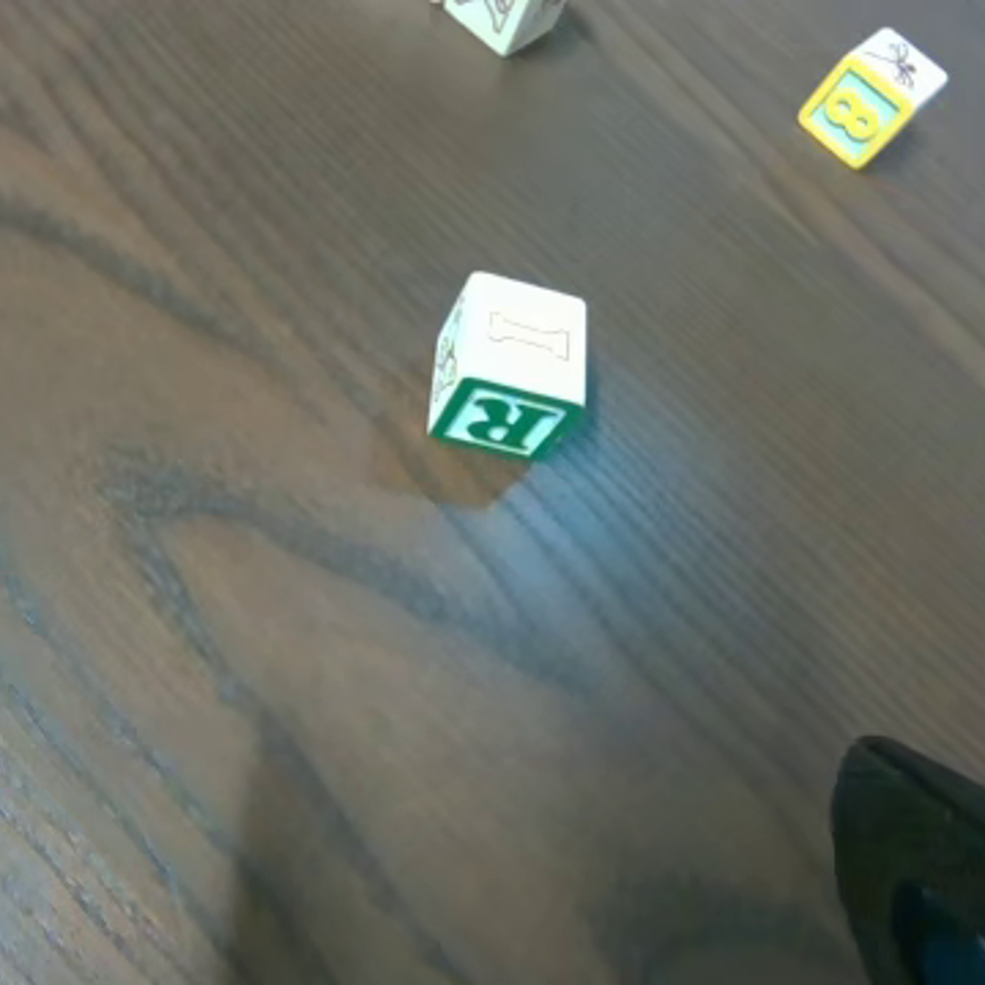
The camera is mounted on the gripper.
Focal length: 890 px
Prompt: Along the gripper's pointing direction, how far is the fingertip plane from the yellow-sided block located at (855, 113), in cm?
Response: 26.2

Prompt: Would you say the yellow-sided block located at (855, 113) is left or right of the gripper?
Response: right

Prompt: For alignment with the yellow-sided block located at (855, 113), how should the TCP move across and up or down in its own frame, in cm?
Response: 16.0 to the right, 6.3 up

